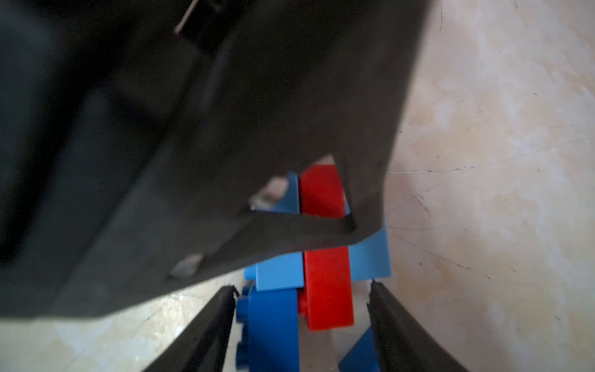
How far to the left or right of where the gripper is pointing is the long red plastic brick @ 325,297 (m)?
Right: 0.011 meters
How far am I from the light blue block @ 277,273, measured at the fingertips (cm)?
2.0 centimeters
